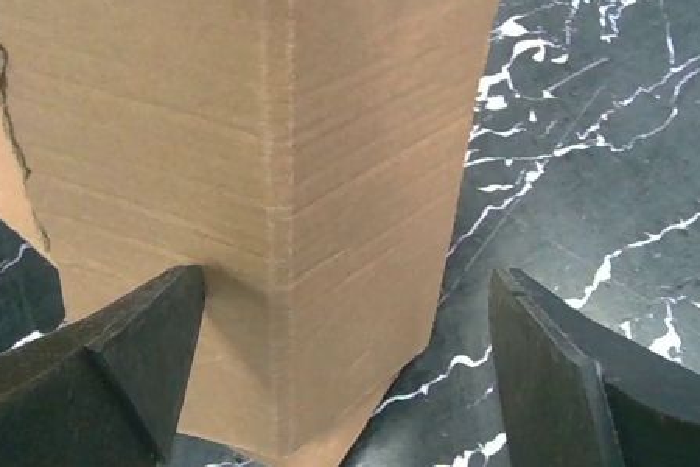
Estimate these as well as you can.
What lateral correction lines the TCP up with the box @ 153,27, in m? 0.03 m left
depth of the box @ 153,27
[m] 0.12 m
